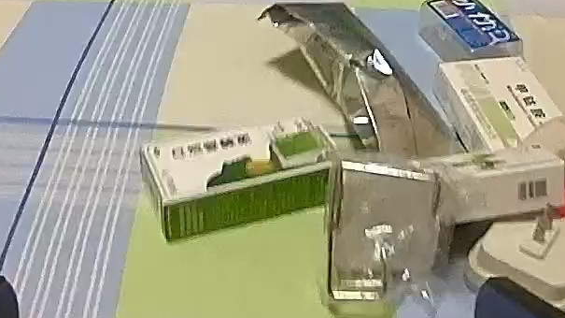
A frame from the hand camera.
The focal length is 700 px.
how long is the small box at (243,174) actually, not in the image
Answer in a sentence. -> Based on the photo, the length of the small box at (243,174) is estimated at 11.1 centimeters.
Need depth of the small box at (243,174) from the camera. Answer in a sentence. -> The small box at (243,174) lies at roughly 40.0 centimeters from the camera.
